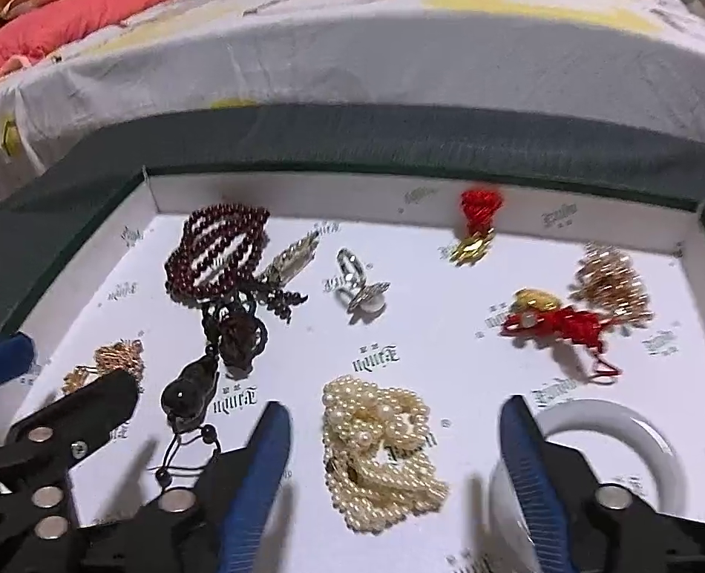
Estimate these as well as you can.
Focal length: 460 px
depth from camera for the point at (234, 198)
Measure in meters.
Depth: 0.256 m.
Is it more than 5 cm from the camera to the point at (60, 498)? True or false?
true
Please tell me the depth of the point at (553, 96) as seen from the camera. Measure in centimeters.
Somewhere near 35.2 cm.
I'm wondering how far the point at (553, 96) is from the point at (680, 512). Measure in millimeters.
About 354 mm.
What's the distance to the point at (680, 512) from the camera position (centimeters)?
Roughly 10.5 cm.
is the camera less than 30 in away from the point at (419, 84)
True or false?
true
